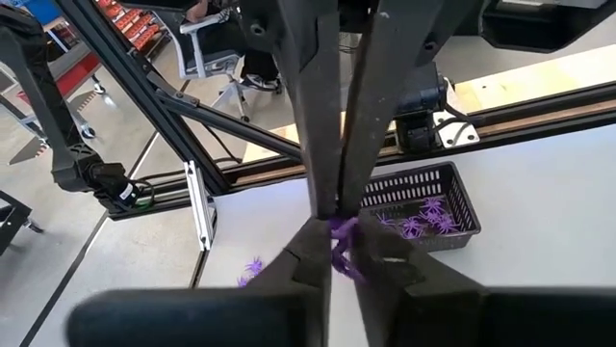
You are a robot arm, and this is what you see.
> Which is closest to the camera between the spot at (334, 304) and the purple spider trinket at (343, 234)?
the purple spider trinket at (343, 234)
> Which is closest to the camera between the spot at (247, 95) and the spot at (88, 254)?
the spot at (88, 254)
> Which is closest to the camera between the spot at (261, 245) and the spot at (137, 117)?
the spot at (261, 245)
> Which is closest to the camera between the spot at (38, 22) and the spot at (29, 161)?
the spot at (38, 22)
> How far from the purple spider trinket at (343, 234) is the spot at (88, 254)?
approximately 220.3 cm
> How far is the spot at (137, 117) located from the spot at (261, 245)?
approximately 295.3 cm
